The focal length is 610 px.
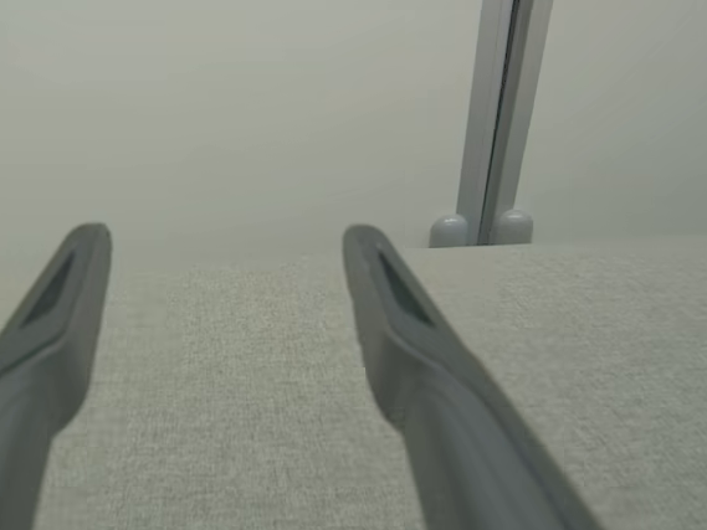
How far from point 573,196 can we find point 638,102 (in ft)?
0.377

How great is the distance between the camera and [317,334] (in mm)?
295

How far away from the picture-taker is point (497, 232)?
715 mm

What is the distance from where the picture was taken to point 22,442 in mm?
68

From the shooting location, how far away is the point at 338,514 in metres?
0.208

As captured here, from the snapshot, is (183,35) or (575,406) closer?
(575,406)

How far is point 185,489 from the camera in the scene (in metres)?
0.211

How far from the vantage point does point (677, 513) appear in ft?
0.714

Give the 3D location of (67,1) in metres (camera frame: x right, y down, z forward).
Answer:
(-0.257, -0.240, 0.502)

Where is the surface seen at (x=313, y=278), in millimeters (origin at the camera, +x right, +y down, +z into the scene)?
(-22, 7, 343)

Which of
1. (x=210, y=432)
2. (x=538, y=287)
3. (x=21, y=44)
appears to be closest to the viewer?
(x=210, y=432)

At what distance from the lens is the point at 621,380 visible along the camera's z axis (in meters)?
0.273

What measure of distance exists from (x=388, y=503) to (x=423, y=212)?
1.620ft

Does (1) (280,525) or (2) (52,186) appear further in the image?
(2) (52,186)

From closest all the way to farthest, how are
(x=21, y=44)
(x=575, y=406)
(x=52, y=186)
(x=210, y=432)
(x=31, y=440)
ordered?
(x=31, y=440) < (x=210, y=432) < (x=575, y=406) < (x=21, y=44) < (x=52, y=186)

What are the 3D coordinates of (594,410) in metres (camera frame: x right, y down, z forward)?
(0.090, 0.054, 0.257)

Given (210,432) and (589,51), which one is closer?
(210,432)

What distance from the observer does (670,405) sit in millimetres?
261

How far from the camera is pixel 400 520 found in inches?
8.17

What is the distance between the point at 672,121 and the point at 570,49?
0.145m

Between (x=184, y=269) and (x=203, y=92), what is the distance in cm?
28.0

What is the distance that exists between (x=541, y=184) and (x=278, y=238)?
288mm

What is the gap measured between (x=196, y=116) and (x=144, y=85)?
0.059 meters
